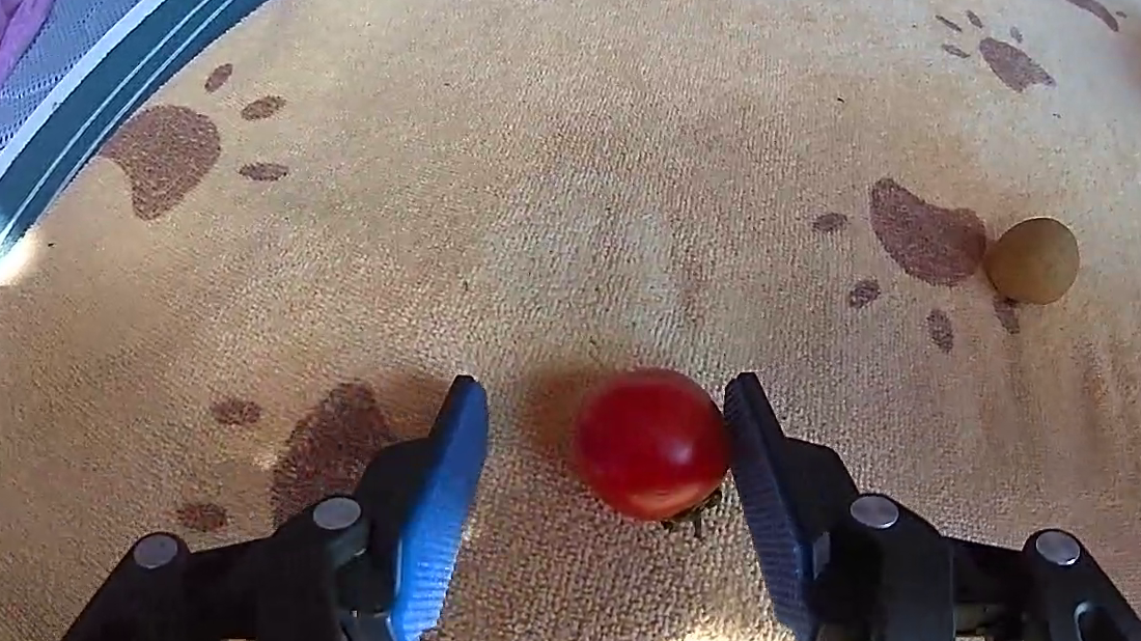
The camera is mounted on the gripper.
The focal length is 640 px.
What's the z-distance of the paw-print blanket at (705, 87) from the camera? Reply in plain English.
The depth at the paw-print blanket at (705, 87) is 211 millimetres.
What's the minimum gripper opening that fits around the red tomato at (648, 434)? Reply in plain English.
To grasp the red tomato at (648, 434), the gripper must open about 27 millimetres.
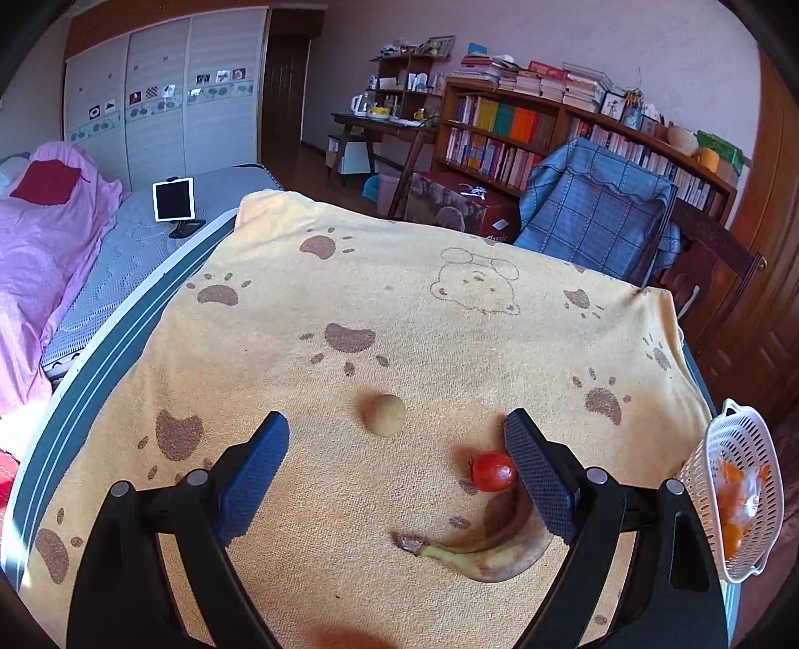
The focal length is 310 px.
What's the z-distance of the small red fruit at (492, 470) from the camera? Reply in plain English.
The depth at the small red fruit at (492, 470) is 172 millimetres.
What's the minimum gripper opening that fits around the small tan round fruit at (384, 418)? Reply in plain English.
To grasp the small tan round fruit at (384, 418), the gripper must open about 27 millimetres.
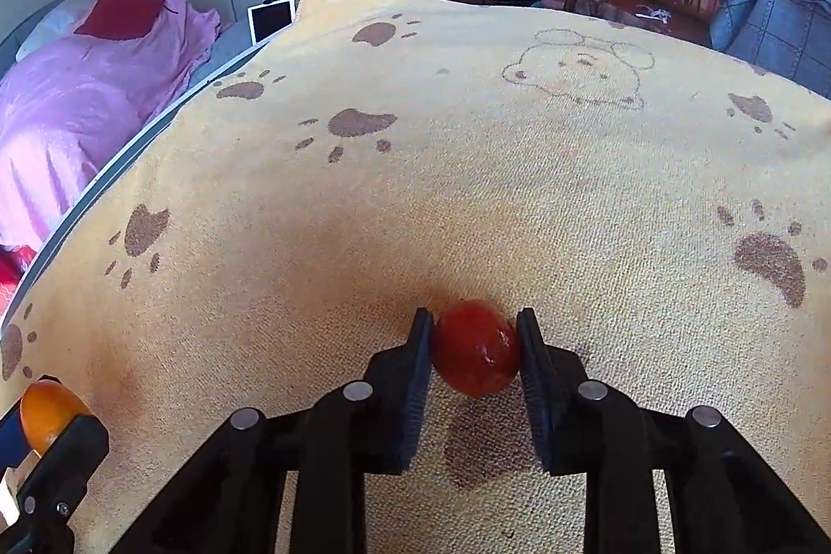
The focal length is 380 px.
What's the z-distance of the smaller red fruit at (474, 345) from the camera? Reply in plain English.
The depth at the smaller red fruit at (474, 345) is 108 millimetres.
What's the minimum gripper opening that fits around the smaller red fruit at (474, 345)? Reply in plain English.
To grasp the smaller red fruit at (474, 345), the gripper must open about 30 millimetres.
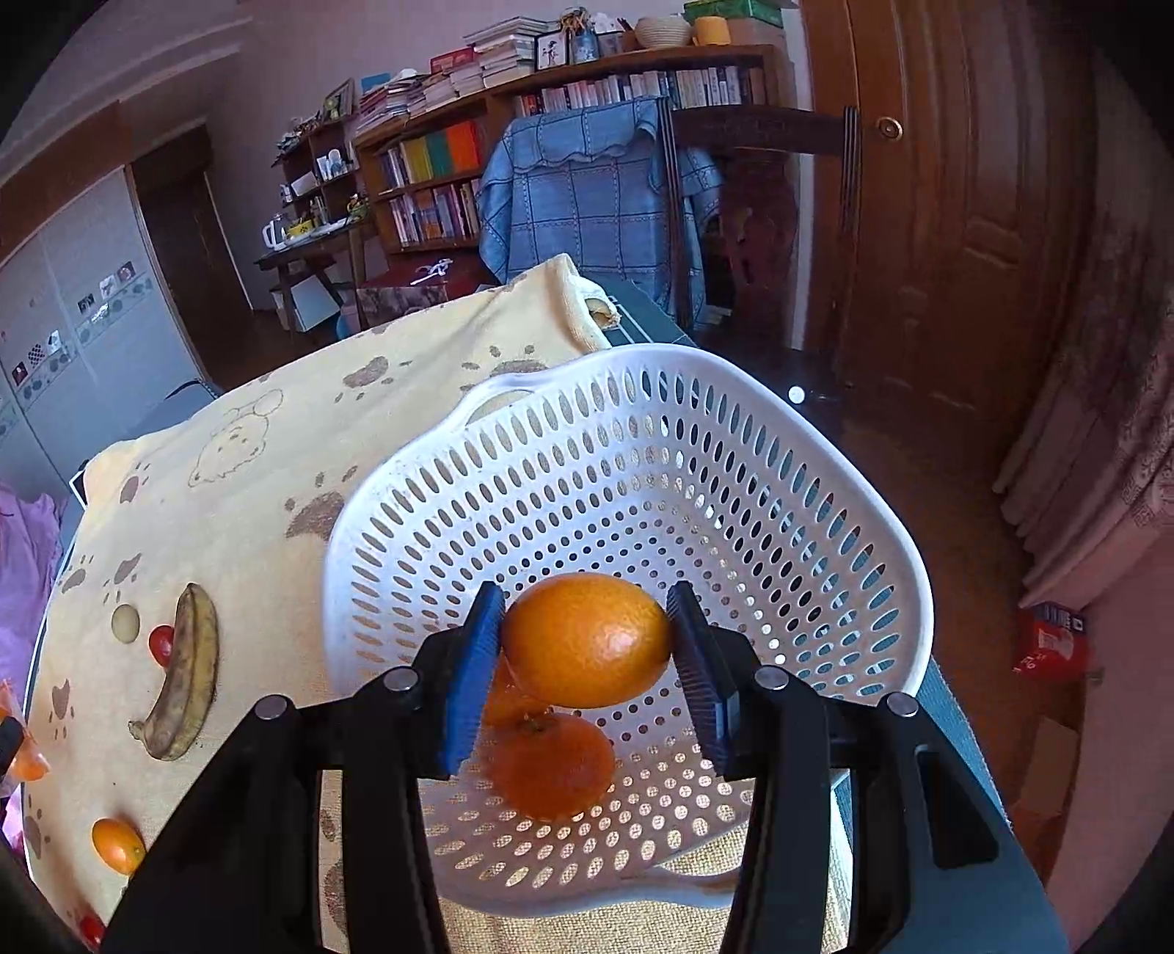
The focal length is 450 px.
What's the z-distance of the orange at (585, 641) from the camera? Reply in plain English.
The depth at the orange at (585, 641) is 100 millimetres.
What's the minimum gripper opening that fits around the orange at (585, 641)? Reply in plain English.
To grasp the orange at (585, 641), the gripper must open about 42 millimetres.
